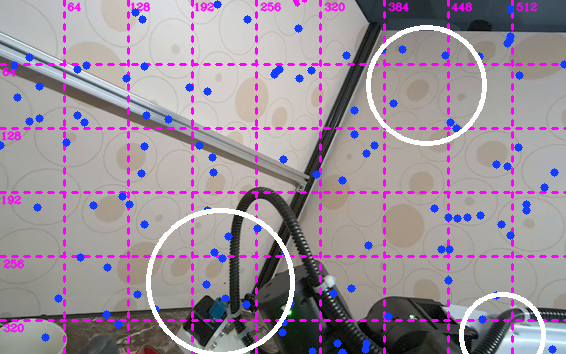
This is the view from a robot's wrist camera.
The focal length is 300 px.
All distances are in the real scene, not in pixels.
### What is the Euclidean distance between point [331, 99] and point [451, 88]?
33 centimeters

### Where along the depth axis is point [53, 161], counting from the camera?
52 centimeters

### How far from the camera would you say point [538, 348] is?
25 centimeters

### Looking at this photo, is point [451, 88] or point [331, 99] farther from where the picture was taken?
point [331, 99]

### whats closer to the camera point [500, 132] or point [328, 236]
point [500, 132]

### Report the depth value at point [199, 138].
66 centimeters

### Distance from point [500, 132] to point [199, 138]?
68 centimeters

